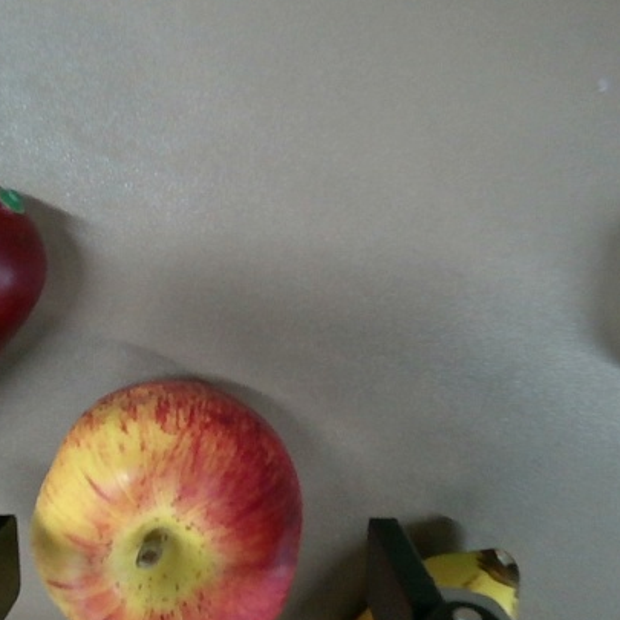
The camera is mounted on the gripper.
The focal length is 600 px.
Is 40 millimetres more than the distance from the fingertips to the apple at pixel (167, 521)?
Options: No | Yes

Yes

